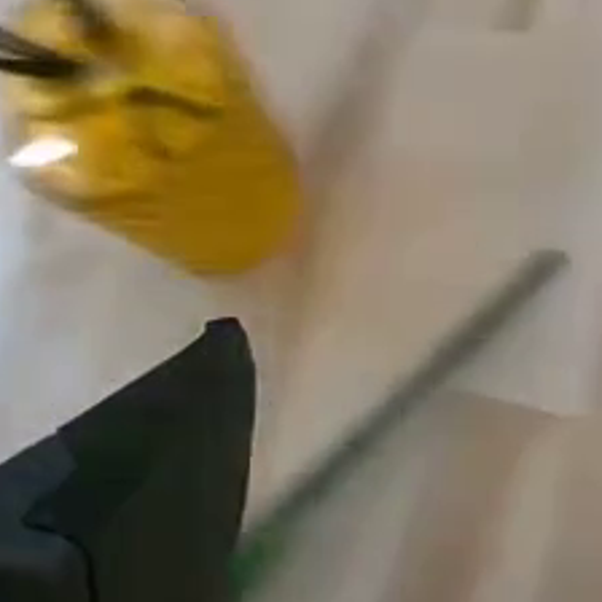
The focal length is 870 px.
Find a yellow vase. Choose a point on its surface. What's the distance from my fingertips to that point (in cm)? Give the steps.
Where the fingertips would meet: at (445, 359), depth: about 11.0 cm
Yellow vase: at (146, 141), depth: about 23.9 cm
Forward = object depth - fingertip depth = 23.9 - 11.0 = 12.9 cm
Right of the fingertips: about -7.0 cm
Down from the fingertips: about -3.7 cm
Distance = sqrt(forward^2 + right^2 + down^2) = sqrt(12.9^2 + (-7.0)^2 + (-3.7)^2) = 15.1 cm
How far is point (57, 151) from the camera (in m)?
0.237
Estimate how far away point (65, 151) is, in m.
0.237
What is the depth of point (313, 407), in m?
0.275
